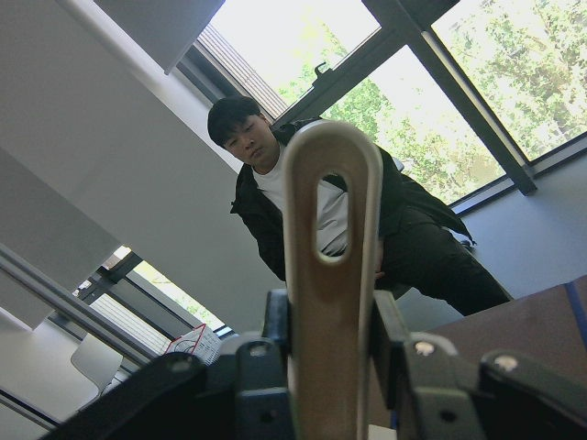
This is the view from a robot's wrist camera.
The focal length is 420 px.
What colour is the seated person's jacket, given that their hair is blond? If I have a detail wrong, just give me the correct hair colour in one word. Black
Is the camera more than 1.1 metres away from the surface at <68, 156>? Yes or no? yes
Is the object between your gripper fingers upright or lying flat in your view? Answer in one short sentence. It is upright in my view.
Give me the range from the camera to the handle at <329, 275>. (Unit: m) Somewhere near 0.15 metres.
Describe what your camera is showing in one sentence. A tan handle with an oval hole stands between my dark gripper fingers, while a dark-haired person in a black jacket sits behind it near large windows, with the whole view tilted.
